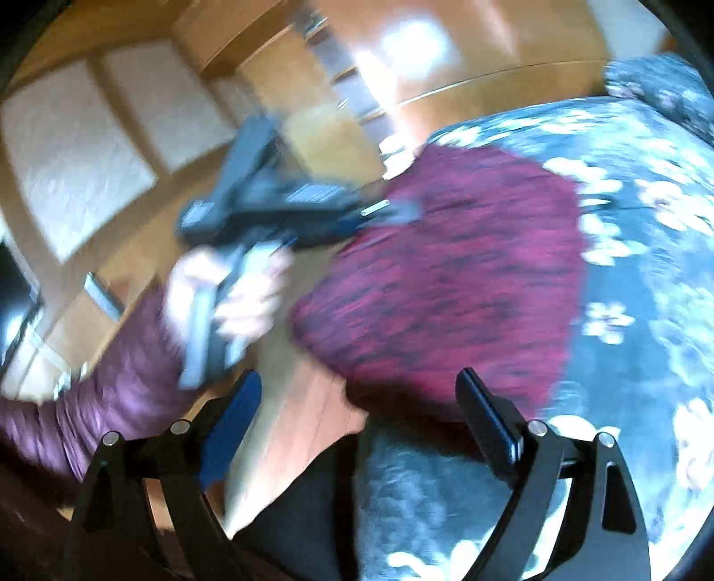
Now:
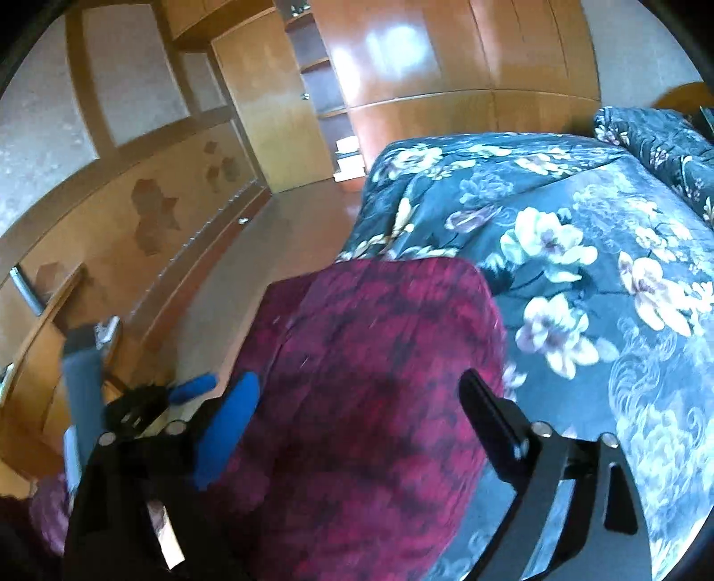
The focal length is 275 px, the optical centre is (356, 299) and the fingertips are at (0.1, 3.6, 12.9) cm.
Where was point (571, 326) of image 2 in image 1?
[604, 231]
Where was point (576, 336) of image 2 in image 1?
[610, 237]
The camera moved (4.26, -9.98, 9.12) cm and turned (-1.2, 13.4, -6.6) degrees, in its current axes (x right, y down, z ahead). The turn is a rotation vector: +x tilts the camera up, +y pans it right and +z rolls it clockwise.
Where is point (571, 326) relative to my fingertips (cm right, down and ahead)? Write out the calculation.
Match in image 1: (604, 231)
Lens distortion: too large to triangulate
Depth by eye ≈ 24.0 cm
Right of the camera ≈ 24.4 cm
Down from the camera ≈ 3.0 cm
Offset = (right, down, depth) - fingertips = (24.4, 3.0, 24.0) - (0.1, 3.6, 12.9) = (24.3, -0.6, 11.1) cm
Between the fingers? no
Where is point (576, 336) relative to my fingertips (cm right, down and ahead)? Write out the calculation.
Match in image 1: (610, 237)
Lens distortion: too large to triangulate
Depth by eye ≈ 22.9 cm
Right of the camera ≈ 24.3 cm
Down from the camera ≈ 4.1 cm
Offset = (right, down, depth) - fingertips = (24.3, 4.1, 22.9) - (0.1, 3.6, 12.9) = (24.2, 0.5, 10.0) cm
Between the fingers? no
